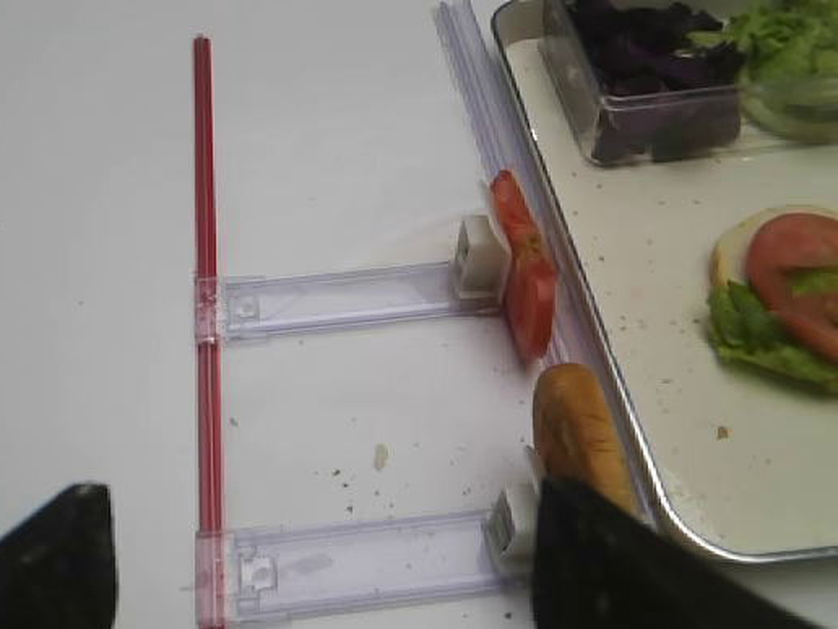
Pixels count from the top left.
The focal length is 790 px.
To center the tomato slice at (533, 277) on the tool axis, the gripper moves 9.4 centimeters right and 2.6 centimeters down.
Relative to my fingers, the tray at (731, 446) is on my right.
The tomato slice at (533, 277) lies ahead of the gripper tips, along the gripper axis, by 23.1 centimeters.
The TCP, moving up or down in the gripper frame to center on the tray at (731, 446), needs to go 9.7 centimeters down.
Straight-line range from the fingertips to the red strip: 28.0 centimeters.
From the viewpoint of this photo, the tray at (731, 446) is 35.3 centimeters away.
